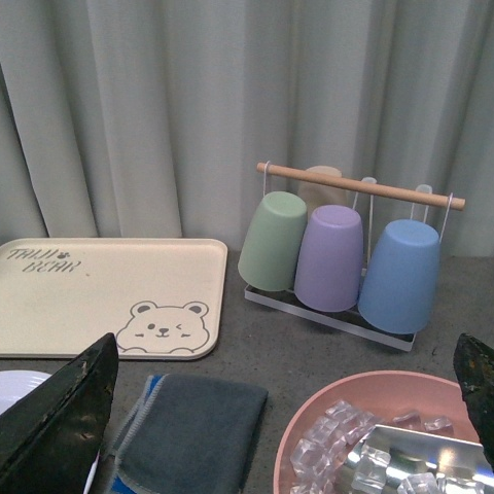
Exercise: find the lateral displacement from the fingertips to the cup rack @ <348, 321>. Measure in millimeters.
119 mm right.

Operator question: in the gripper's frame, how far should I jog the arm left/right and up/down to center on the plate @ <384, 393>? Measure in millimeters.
Move 105 mm right and 195 mm down.

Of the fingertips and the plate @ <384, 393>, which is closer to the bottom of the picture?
The plate @ <384, 393> is nearer the bottom of the picture than the fingertips.

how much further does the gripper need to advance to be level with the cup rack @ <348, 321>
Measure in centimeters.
It's 31.9 cm.

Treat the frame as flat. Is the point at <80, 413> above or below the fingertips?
In the frame, the point at <80, 413> is below the fingertips.

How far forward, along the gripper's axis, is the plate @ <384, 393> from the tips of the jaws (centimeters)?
Approximately 15.3 cm.

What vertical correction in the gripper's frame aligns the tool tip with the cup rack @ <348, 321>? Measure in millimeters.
Shift 257 mm down.

